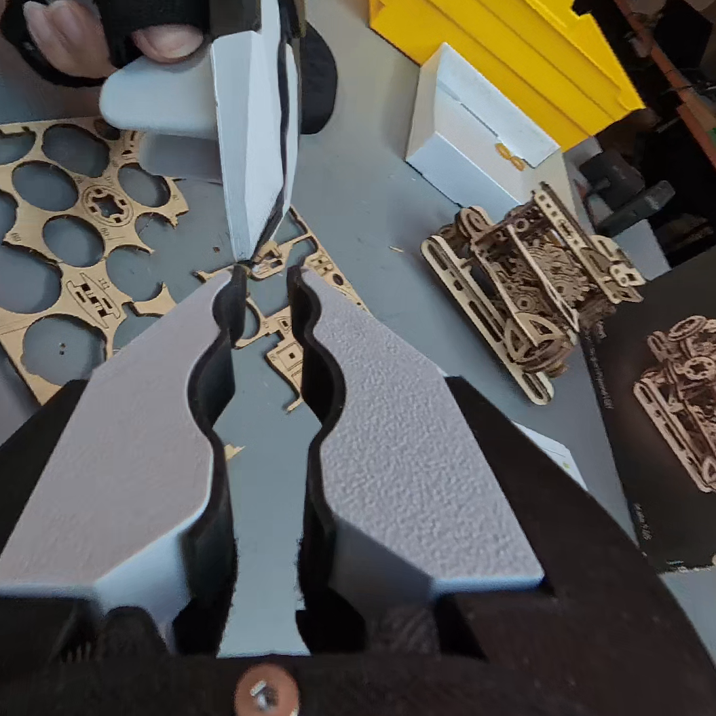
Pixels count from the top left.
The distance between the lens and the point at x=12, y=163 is 196mm.
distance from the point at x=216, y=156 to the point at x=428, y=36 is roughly 428mm
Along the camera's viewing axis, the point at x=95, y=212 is 214mm out.
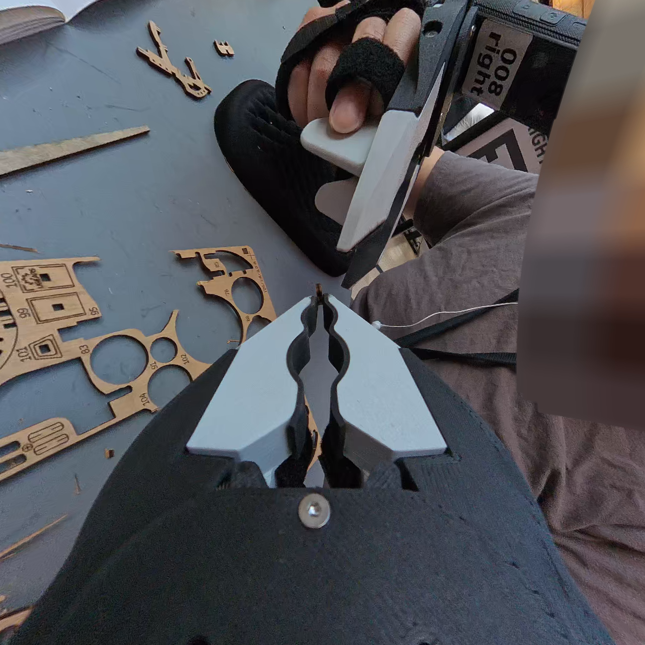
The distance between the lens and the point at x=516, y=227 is 321mm.
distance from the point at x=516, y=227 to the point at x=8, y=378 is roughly 429mm
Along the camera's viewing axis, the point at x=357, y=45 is 126mm out.
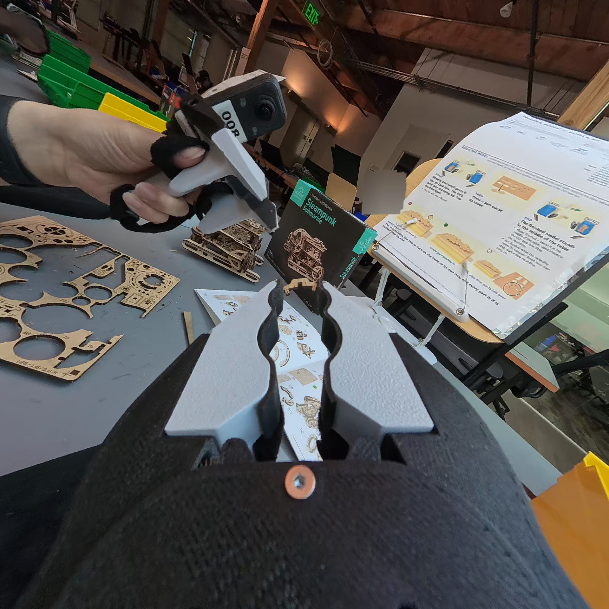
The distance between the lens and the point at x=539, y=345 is 3675mm.
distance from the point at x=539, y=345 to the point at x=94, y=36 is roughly 9211mm
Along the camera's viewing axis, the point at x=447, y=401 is 70mm out.
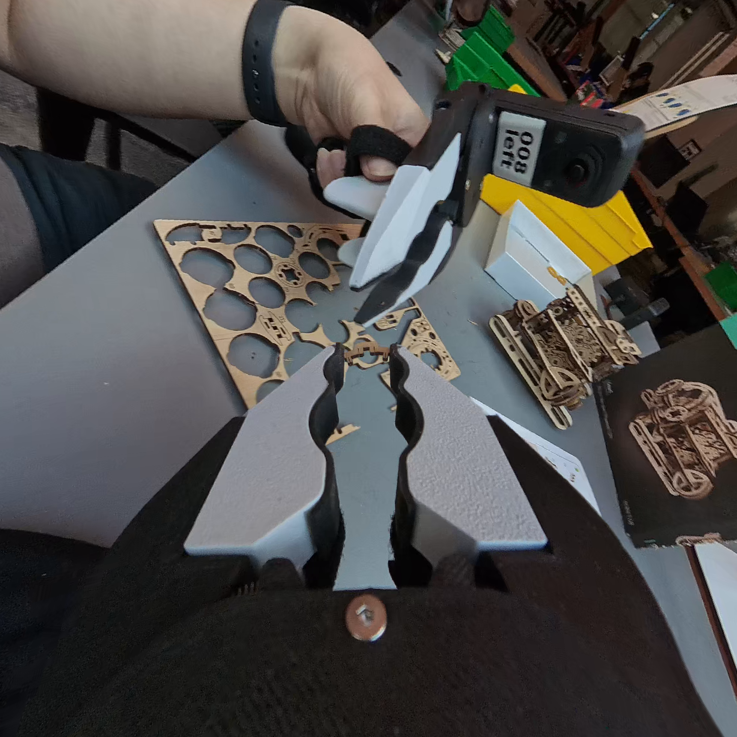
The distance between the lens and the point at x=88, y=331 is 167mm.
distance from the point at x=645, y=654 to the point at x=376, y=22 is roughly 1395mm
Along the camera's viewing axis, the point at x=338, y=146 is 236mm out.
